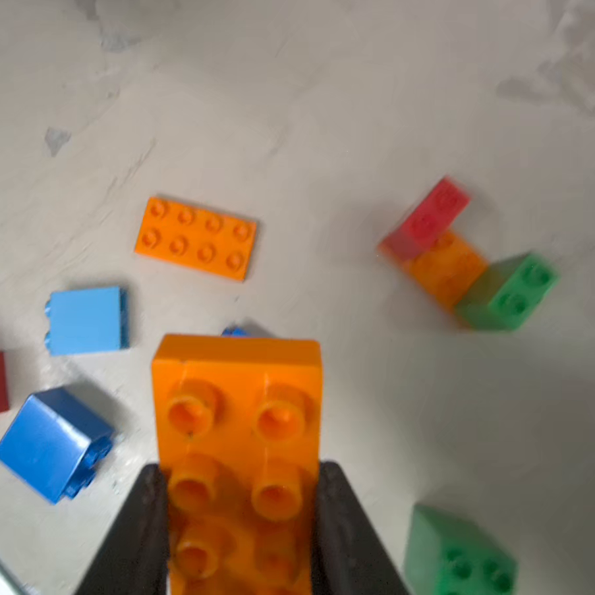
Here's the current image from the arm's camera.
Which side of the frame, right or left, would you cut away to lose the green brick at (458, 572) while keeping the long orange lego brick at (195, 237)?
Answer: Right.
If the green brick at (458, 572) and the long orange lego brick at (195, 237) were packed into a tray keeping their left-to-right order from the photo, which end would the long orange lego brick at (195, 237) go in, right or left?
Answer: Left.
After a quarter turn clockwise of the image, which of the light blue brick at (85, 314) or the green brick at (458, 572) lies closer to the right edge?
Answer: The light blue brick.
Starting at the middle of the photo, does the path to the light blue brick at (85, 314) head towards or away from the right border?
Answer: Away from.
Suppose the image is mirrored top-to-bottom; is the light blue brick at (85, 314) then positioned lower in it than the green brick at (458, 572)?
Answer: Yes.
